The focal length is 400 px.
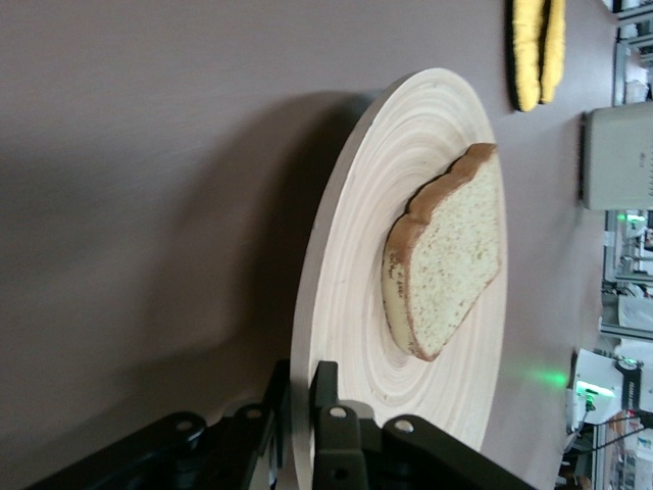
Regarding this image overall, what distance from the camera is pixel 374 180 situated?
0.193 m

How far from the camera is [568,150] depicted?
0.848 metres

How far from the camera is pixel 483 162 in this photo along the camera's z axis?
272 millimetres

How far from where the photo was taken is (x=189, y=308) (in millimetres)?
165

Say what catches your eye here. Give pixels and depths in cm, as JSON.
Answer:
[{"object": "plate", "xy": [408, 153], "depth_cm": 21.9}, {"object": "bread", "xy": [448, 256], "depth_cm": 25.9}]

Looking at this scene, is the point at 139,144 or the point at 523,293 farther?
the point at 523,293

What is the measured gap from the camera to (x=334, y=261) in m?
0.162

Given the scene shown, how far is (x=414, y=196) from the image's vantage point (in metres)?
0.242

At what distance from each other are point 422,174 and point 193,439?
19.1cm

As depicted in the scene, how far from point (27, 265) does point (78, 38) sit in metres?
0.075

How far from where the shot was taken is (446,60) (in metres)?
0.347

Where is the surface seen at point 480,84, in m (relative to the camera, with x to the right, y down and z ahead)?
(0.157, -0.173, 0.411)

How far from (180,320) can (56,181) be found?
0.068 m

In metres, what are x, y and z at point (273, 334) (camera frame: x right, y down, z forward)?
(-0.029, 0.044, 0.204)

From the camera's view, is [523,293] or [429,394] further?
[523,293]

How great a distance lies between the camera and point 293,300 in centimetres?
21.4

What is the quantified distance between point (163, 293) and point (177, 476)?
2.78 inches

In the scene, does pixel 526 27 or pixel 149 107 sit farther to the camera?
pixel 526 27
